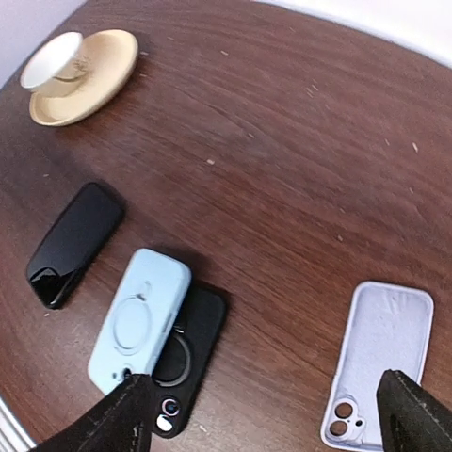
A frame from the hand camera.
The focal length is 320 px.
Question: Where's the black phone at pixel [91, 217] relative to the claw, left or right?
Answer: Left

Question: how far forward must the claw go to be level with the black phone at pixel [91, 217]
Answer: Approximately 24.2 cm

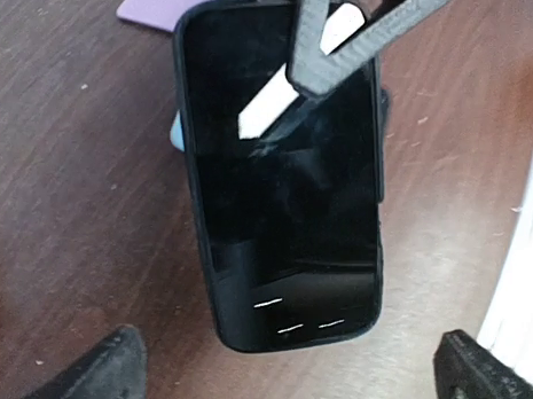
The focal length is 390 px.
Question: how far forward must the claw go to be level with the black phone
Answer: Approximately 6.4 cm

